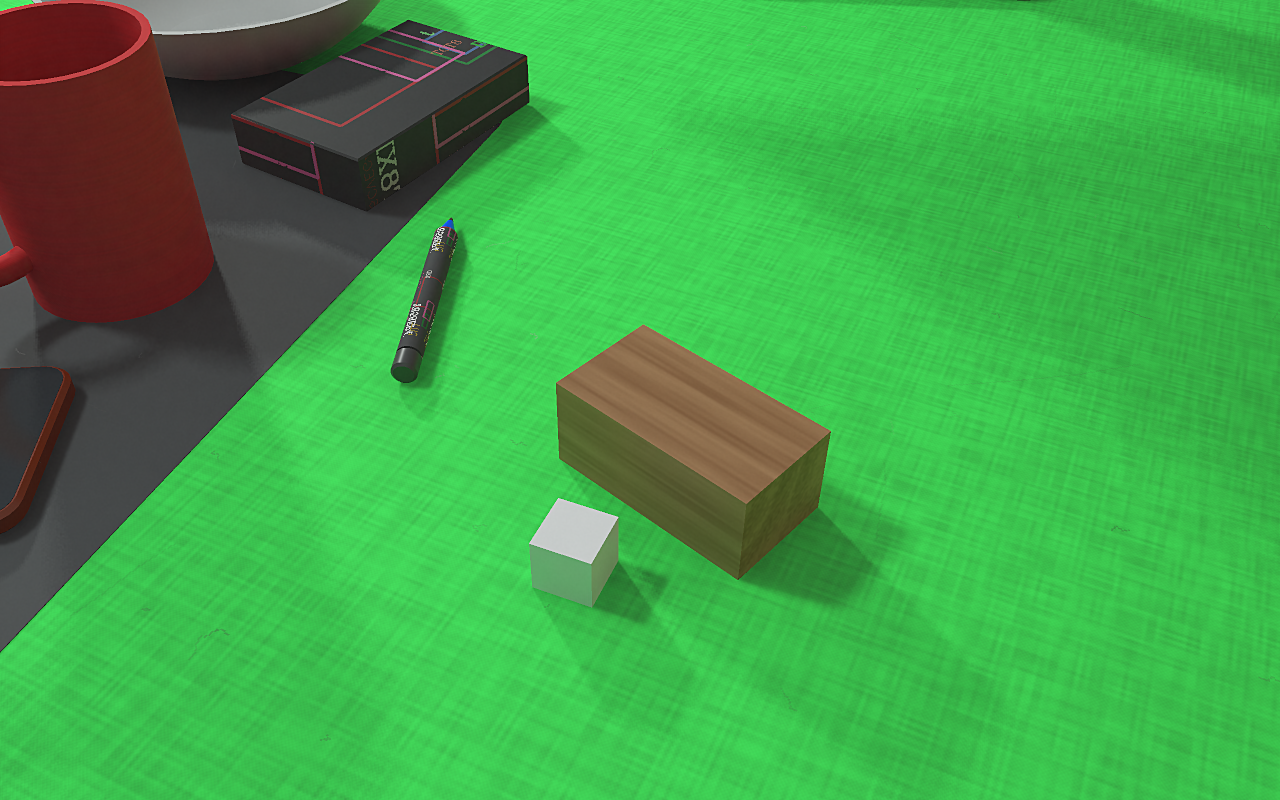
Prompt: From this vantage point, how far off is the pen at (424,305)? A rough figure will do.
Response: 42 centimeters.

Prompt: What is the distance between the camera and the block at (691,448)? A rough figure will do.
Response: 34 centimeters.

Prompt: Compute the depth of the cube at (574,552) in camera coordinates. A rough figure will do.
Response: 32 centimeters.

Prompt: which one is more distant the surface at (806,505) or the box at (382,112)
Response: The box at (382,112).

